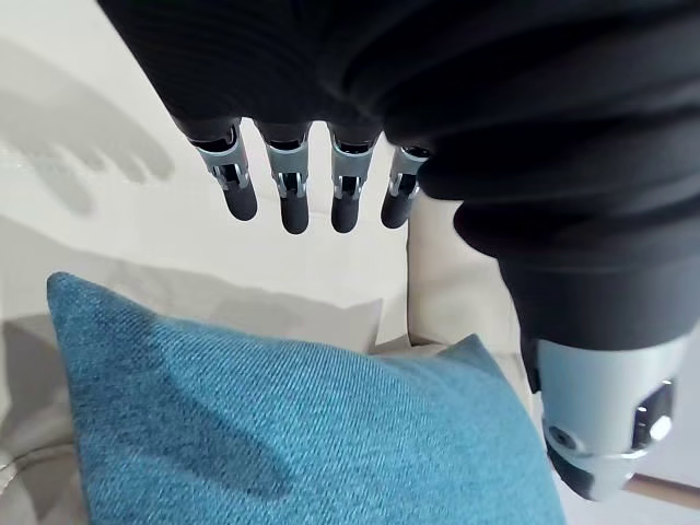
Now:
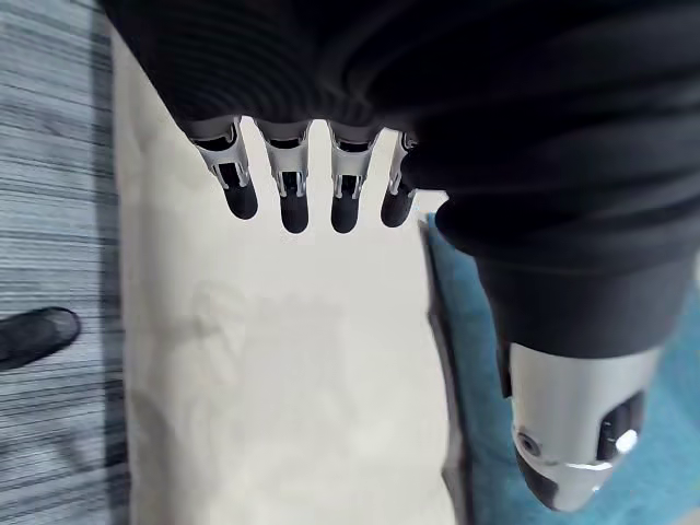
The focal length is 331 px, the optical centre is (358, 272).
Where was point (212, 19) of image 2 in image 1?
on the gripper
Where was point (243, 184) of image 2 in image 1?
on the gripper
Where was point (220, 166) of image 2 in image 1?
on the gripper
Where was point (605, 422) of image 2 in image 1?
on the gripper
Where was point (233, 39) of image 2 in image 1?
on the gripper
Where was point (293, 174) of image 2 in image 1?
on the gripper
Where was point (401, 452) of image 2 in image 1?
hidden
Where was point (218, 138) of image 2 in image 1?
on the gripper
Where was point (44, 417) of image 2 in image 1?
out of view
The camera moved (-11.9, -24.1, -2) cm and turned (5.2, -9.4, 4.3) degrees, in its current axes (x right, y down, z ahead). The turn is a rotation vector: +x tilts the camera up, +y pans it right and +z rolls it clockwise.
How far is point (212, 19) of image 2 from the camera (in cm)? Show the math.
Match in image 1: it moves with the camera, so can't triangulate
Depth by eye ≈ 5.7 cm
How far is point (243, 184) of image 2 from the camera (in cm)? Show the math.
Match in image 1: it moves with the camera, so can't triangulate
Depth by eye ≈ 14.1 cm
